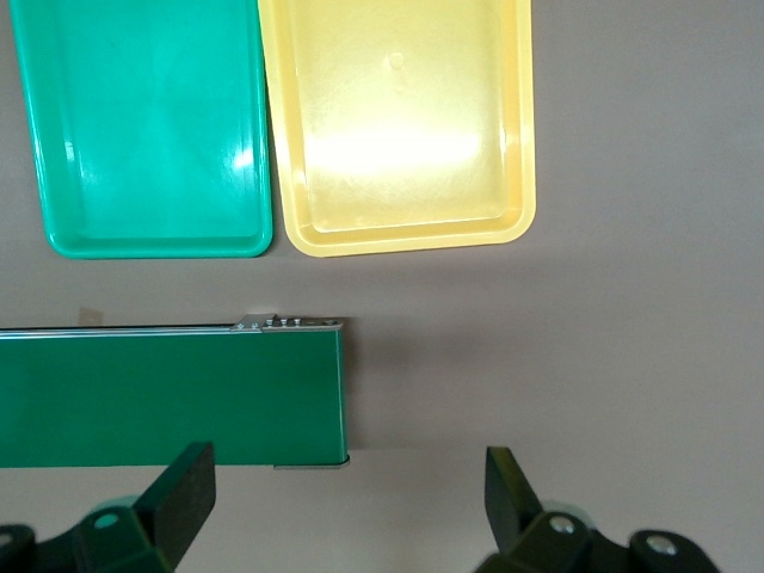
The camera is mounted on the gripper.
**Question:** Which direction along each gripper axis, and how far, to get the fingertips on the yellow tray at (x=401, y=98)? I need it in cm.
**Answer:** Measured from the fingertips in the tool frame, the yellow tray at (x=401, y=98) lies 3.2 cm to the right, 22.2 cm up and 35.2 cm forward.

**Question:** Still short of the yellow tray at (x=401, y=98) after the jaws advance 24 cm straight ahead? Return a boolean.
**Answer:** true

